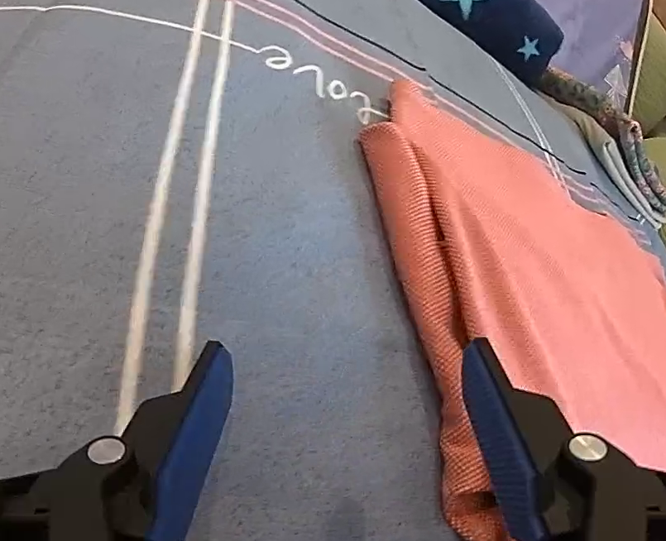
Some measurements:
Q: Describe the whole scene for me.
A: A coral-pink piece of cloth lies folded on a grey surface printed with white, pink and black lines and some looping lettering. More fabrics are at the upper right, including a dark blue one with light blue stars and a floral one. Two dark gripper fingers with blue inner faces reach in from the bottom.
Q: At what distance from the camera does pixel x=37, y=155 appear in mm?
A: 134 mm.
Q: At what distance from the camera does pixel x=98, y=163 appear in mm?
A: 143 mm.
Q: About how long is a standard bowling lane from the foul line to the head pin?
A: 60 feet (about 18.3 metres)
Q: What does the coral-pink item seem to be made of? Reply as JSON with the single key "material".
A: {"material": "textured fabric"}
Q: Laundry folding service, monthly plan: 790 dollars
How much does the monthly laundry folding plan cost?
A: 790 dollars
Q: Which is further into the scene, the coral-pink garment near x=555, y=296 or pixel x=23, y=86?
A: The coral-pink garment near x=555, y=296.
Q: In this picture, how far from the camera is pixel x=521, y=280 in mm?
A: 231 mm.
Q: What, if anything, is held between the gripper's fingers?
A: Nothing is held; the fingers are open.
